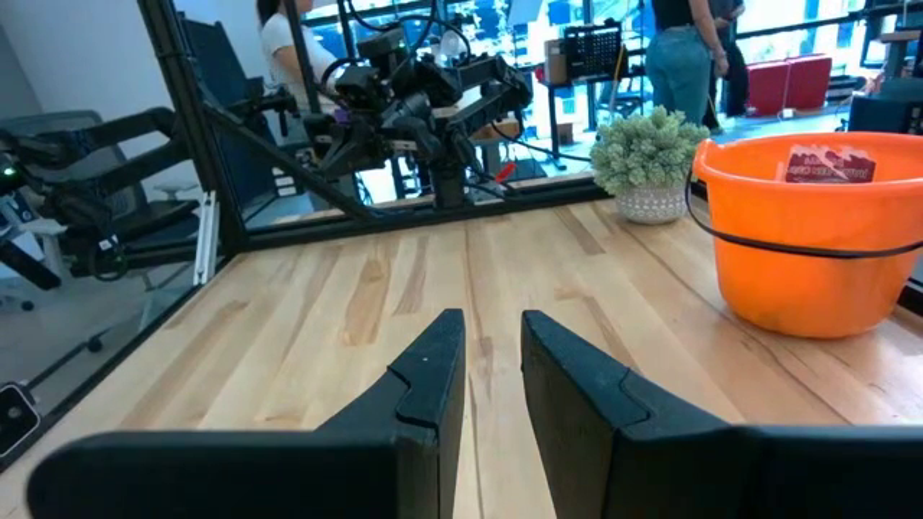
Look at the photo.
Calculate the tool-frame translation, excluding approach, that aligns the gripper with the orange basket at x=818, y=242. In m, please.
right 0.226 m, then down 0.043 m
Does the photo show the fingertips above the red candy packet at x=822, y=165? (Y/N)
N
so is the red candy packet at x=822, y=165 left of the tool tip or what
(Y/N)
N
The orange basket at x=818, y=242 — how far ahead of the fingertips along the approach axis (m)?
0.194 m
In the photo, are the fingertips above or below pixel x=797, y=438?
above
